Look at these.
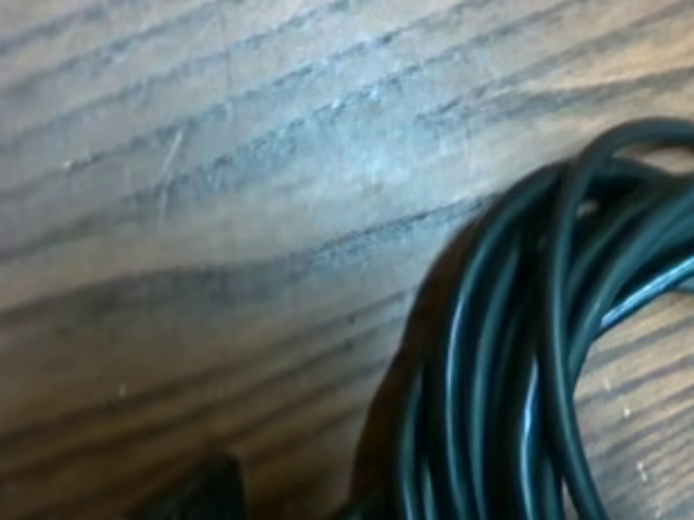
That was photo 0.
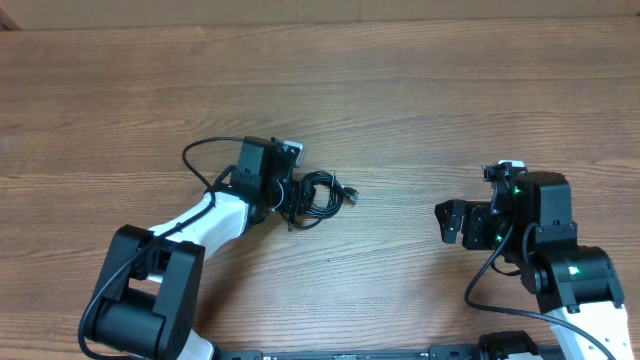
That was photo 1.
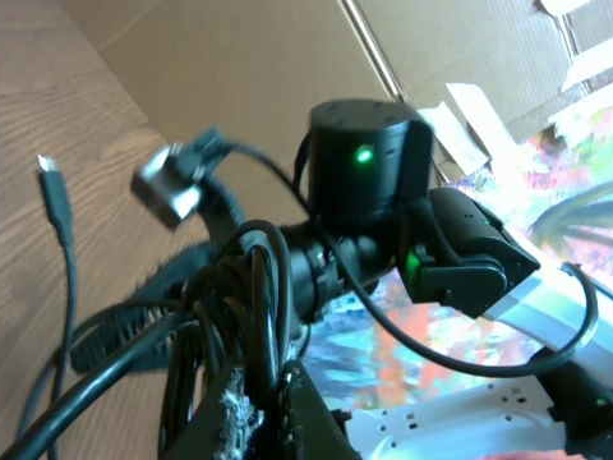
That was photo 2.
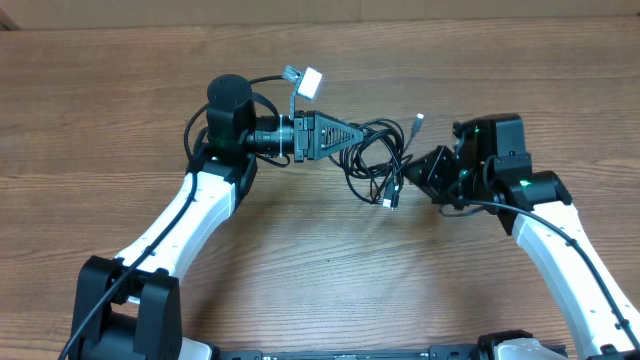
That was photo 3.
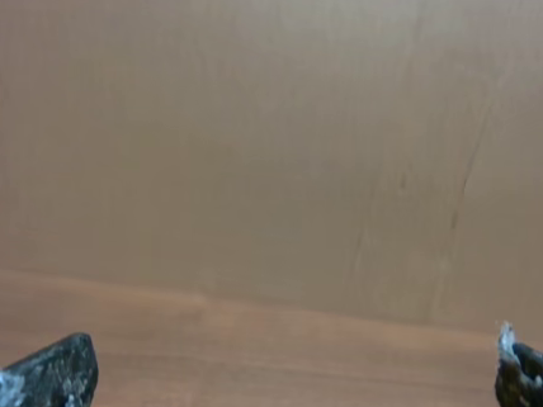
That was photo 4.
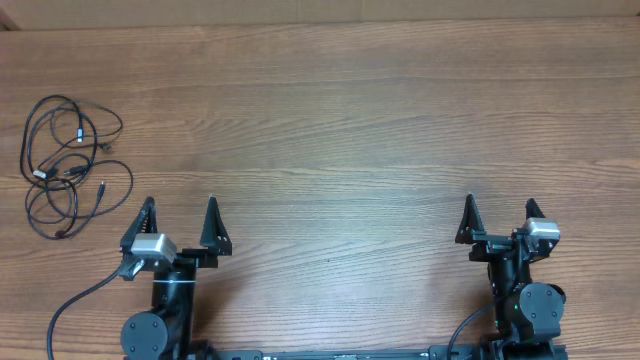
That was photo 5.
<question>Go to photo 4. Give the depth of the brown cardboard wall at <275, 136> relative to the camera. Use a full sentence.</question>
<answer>The brown cardboard wall at <275, 136> sits 60.9 centimetres from the camera.</answer>
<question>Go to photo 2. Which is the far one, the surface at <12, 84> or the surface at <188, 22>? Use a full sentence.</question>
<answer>Of the surface at <12, 84> and the surface at <188, 22>, the camera is farther from the surface at <188, 22>.</answer>
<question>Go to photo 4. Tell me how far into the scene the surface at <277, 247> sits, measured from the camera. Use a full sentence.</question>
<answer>The z-distance from the camera to the surface at <277, 247> is 65.0 centimetres.</answer>
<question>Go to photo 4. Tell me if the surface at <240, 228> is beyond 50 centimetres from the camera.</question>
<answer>Yes.</answer>
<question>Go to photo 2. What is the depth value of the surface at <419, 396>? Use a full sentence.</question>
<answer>The camera is separated from the surface at <419, 396> by 117.7 centimetres.</answer>
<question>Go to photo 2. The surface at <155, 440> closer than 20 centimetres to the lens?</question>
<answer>No.</answer>
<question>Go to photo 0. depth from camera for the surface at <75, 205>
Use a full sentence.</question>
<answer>In camera coordinates, the surface at <75, 205> has a depth of 10.8 centimetres.</answer>
